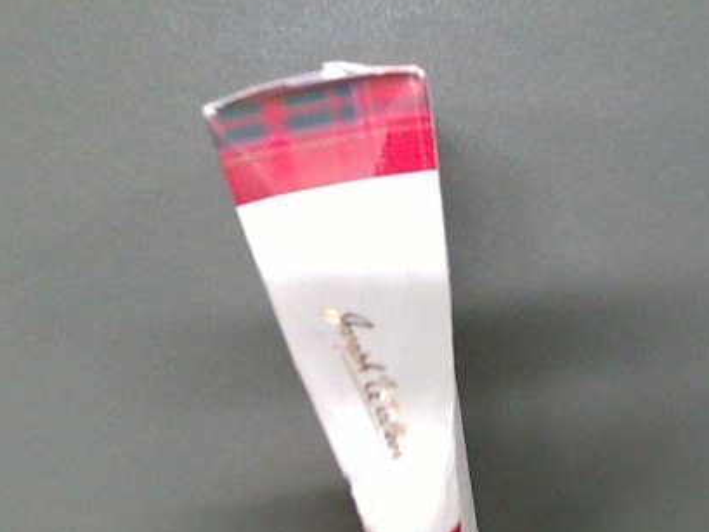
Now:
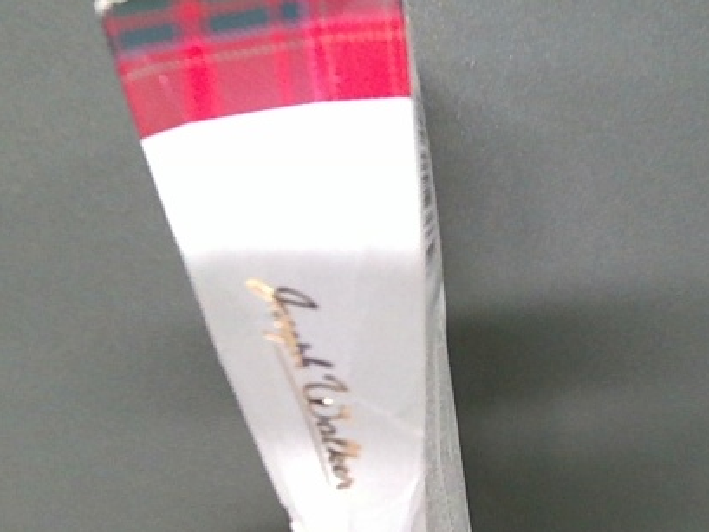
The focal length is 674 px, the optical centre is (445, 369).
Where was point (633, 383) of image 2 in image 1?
[613, 377]
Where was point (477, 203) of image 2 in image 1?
[476, 224]
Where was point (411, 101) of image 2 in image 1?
[427, 180]
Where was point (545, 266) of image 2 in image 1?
[535, 277]
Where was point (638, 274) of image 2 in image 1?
[616, 283]
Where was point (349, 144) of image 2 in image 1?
[383, 213]
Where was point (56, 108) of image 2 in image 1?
[116, 149]
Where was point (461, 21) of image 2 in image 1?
[461, 71]
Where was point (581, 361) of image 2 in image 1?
[567, 358]
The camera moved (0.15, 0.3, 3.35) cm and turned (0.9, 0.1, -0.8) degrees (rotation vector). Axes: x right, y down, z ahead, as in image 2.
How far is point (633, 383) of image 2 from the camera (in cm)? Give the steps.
In image 1: (613, 377)
Lens distortion: small
Without the rotation = (613, 377) rotated by (-0.9, -0.1, 0.8) degrees = (612, 390)
Disparity in x = 612 − 633 = -21 px
Pixels from centre = 612 − 445 = 167 px
Depth = (focal length × move right − pixels from centre × move ahead) ÷ disparity = (674 × 0.15 − 167 × 3.35) ÷ (-21) = (101.1 − 559.45) ÷ (-21) = -458.35 ÷ (-21) = 21.8 cm
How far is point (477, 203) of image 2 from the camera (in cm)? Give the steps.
In image 1: (476, 224)
Lens distortion: small
Without the rotation = (476, 224) rotated by (-0.9, -0.1, 0.8) degrees = (477, 235)
Disparity in y = 235 − 203 = 32 px
Pixels from centre = 235 − 369 = -134 px
Depth = (focal length × move down − pixels from centre × move ahead) ÷ disparity = (674 × 0.3 − (-134) × 3.35) ÷ 32 = (202.2 − (-448.9)) ÷ 32 = 651.1 ÷ 32 = 20.3 cm
